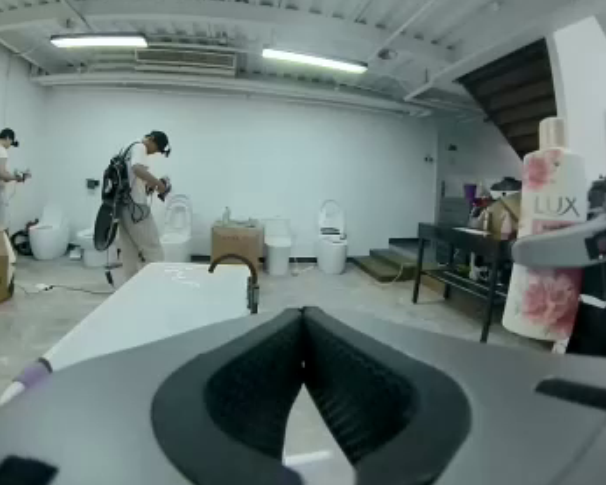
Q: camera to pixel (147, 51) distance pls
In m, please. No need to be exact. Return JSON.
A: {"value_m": 2.2}
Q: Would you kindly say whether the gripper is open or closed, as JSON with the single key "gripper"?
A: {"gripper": "closed"}
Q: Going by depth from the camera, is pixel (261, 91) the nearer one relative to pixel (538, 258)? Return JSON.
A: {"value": false}
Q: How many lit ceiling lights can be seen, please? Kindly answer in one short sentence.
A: There are two lit ceiling lights.
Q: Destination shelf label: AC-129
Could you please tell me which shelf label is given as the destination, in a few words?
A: AC-129
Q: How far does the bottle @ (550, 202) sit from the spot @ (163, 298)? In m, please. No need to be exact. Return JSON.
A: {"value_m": 1.5}
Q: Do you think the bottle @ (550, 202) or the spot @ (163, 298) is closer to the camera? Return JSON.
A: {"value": "bottle"}
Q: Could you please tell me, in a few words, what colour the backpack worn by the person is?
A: Mostly black
